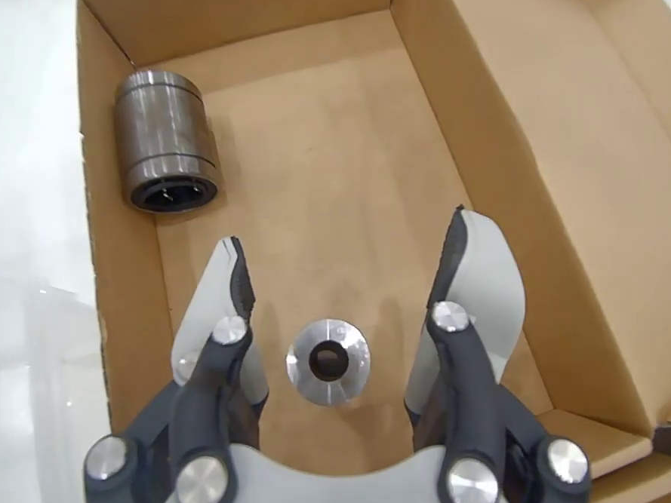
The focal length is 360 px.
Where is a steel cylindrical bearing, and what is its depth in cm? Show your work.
Pixel: (166, 144)
Edge pixels: (157, 70), (175, 211)
Size in pixels = sqrt((175 - 157)^2 + (211 - 70)^2) = 142 px
Actual size ≈ 8.3 cm
Depth = focal length * actual size / size in pixels = 360 * 8.3 / 142 = 21.0 cm
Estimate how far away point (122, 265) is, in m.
0.18
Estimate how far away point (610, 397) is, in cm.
15.8
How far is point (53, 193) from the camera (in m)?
0.24
